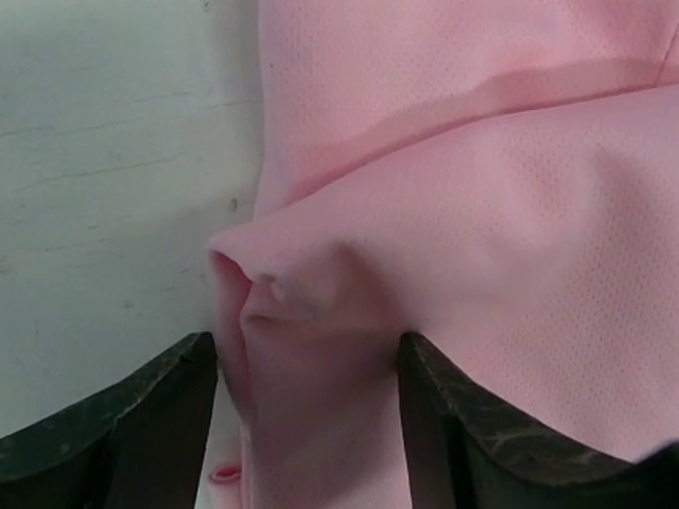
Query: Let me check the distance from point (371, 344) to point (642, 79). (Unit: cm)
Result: 8.7 cm
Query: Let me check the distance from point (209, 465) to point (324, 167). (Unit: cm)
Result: 8.4 cm
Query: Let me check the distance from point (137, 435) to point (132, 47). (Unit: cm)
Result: 8.1 cm
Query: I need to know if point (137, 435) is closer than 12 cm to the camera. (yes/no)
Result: Yes
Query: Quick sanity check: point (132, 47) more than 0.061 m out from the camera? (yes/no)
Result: Yes
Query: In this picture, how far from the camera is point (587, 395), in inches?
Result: 5.9 in
